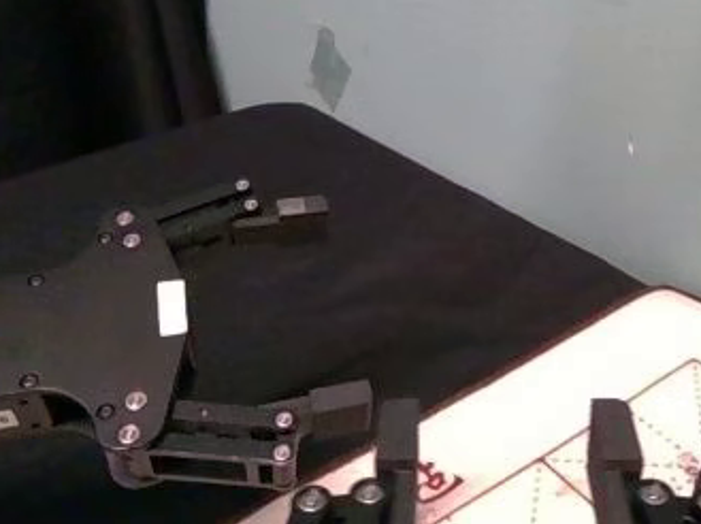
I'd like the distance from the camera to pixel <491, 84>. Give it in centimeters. Roughly 52.2 cm.
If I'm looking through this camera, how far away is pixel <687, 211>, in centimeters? Maybe 42.8 cm.
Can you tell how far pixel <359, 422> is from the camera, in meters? Estimated at 0.258 m.
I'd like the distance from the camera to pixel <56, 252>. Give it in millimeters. Close to 587 mm.
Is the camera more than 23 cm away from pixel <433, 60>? yes
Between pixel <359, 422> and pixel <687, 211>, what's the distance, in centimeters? Looks like 25.5 cm.
